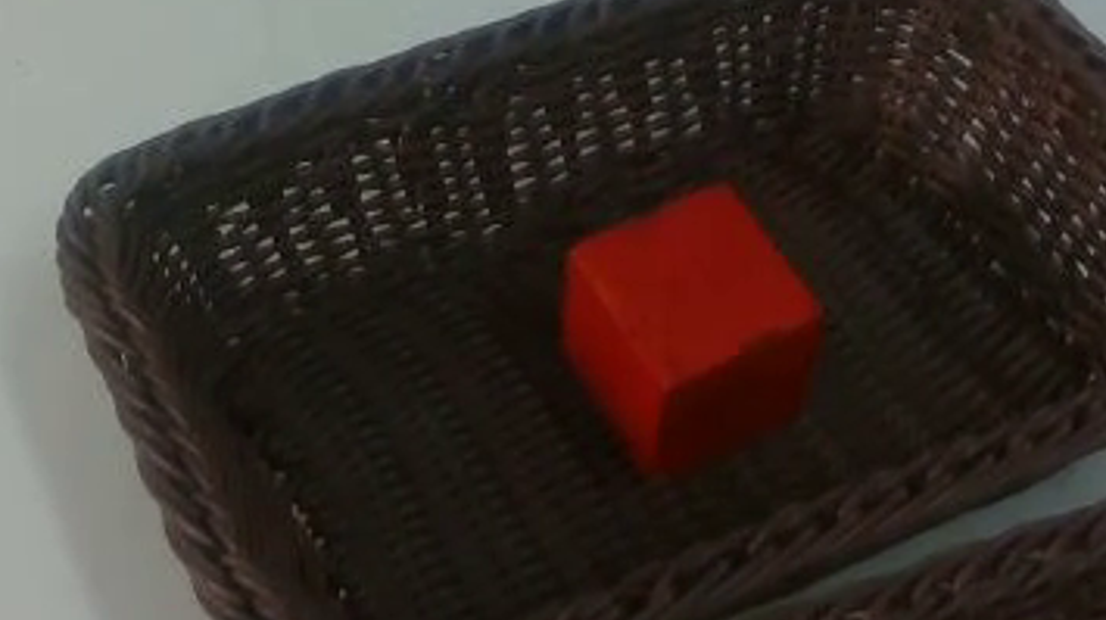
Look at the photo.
If I'm looking through this camera, how far away is the red cube near 693,325? Give it in mm. Answer in JSON.
Answer:
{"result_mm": 484}
To pick up the red cube near 693,325, how wide is it across? Give it in mm. Answer in JSON.
Answer:
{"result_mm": 65}
